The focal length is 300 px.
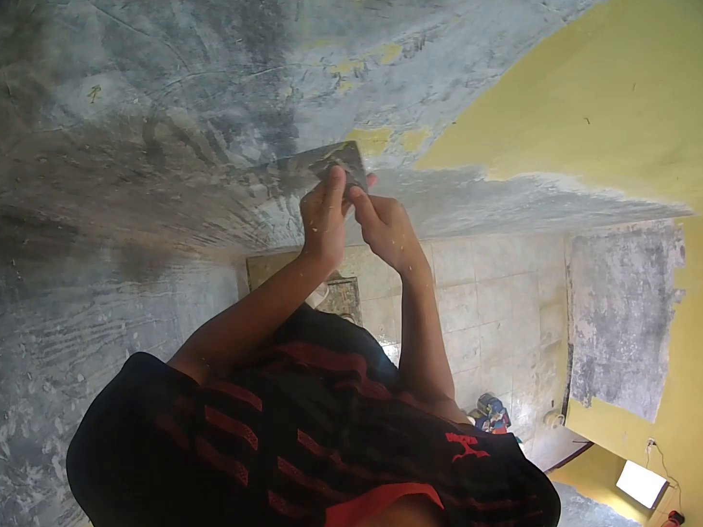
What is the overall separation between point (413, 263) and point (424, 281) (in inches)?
1.22

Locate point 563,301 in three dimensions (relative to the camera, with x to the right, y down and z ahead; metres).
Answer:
(2.239, 0.374, 2.532)

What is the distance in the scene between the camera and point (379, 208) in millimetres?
396

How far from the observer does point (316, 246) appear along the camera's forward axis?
0.383 m

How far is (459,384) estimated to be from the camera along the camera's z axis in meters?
2.425

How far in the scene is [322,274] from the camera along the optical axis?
1.316ft

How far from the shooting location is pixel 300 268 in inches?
15.13

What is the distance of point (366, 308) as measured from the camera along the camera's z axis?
2.301m

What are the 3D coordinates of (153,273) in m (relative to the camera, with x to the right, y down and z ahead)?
(-0.600, 0.023, 0.758)

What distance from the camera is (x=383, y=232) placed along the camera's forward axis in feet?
1.280

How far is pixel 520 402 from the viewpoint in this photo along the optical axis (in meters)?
2.433

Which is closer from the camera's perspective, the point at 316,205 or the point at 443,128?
the point at 443,128

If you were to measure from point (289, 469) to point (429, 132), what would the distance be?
387 mm

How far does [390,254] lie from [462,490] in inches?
11.61

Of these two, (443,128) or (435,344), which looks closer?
(443,128)

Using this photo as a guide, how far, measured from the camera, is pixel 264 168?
0.423 meters

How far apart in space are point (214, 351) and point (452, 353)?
93.39 inches

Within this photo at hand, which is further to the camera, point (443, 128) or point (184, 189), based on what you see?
point (184, 189)

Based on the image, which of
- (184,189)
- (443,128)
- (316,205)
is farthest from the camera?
(184,189)

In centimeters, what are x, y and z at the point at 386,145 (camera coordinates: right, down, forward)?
(4.8, -16.3, 38.8)

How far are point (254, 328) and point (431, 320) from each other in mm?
244

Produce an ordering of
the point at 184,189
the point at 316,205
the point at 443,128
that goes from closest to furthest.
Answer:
the point at 443,128 < the point at 316,205 < the point at 184,189

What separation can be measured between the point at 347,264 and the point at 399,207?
1.782 metres
